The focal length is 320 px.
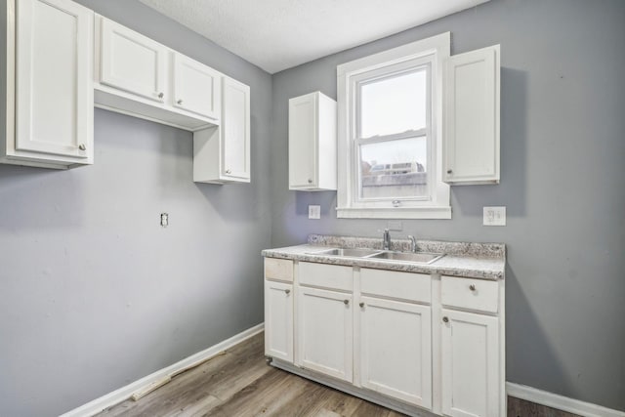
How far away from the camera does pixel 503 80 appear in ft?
6.85

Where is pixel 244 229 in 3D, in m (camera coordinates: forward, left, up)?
(2.98, 0.64, -0.20)

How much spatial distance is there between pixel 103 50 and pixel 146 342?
1842 millimetres

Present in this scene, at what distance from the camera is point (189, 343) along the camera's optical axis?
2.48m

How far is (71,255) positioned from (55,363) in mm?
596

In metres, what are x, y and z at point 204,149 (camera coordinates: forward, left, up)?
(2.46, 0.84, 0.45)

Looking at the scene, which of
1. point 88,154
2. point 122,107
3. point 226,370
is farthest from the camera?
point 226,370

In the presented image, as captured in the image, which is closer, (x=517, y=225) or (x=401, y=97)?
(x=517, y=225)

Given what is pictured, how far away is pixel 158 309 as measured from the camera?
2270 mm

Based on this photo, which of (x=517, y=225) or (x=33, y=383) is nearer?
(x=33, y=383)

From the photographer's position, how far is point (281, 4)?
7.16 ft

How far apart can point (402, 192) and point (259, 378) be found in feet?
5.83

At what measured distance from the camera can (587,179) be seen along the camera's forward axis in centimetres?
187

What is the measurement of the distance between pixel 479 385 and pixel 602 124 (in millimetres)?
1630

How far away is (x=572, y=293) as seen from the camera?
6.23 feet

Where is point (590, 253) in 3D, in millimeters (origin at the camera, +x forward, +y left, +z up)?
(1858, -1632, -264)

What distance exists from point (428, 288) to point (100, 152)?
2117 millimetres

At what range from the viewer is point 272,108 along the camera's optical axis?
130 inches

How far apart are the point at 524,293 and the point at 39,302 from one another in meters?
2.85

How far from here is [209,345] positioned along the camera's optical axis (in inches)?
104

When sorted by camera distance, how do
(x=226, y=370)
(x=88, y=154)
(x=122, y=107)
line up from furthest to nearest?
(x=226, y=370)
(x=122, y=107)
(x=88, y=154)

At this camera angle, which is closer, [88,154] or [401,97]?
[88,154]

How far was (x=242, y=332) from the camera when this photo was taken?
9.61 feet
